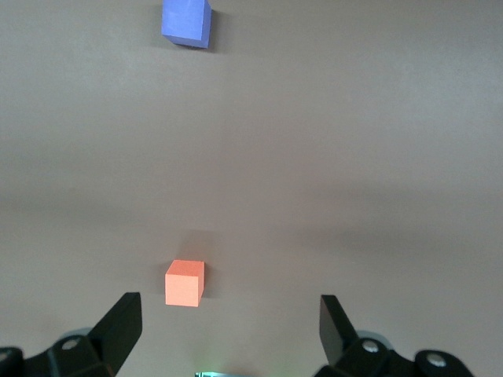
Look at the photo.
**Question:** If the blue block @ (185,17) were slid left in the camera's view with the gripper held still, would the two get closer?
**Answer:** no

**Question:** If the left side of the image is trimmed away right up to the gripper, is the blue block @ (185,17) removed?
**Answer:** yes

